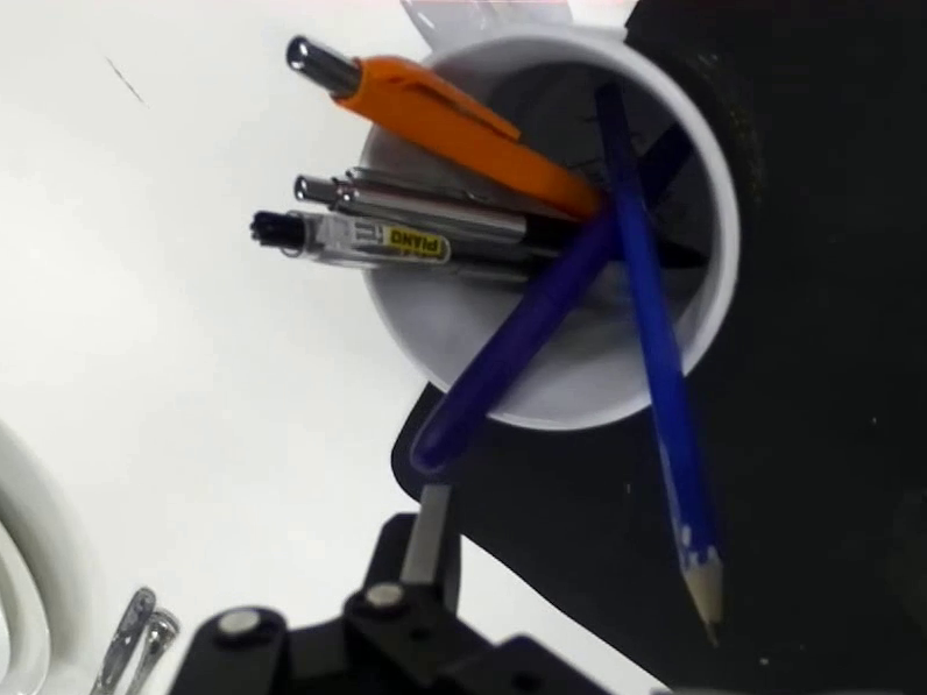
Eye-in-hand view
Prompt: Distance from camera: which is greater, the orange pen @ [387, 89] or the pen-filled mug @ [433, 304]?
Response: the pen-filled mug

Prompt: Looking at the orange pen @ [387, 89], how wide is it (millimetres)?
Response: 14 millimetres

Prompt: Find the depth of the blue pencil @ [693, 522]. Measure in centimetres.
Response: 15.6 centimetres

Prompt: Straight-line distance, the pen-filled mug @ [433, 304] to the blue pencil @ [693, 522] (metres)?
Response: 0.093 metres

